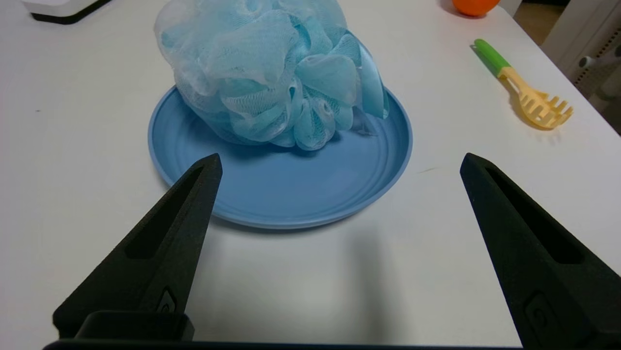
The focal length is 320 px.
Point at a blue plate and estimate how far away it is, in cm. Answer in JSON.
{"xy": [310, 194], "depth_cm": 22.6}
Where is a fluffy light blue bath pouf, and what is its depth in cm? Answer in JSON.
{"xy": [269, 68], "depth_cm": 17.1}
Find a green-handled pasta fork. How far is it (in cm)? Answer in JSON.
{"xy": [521, 82], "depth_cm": 33.4}
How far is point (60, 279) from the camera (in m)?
0.178
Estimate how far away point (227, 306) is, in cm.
17.6
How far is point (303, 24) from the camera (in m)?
0.190
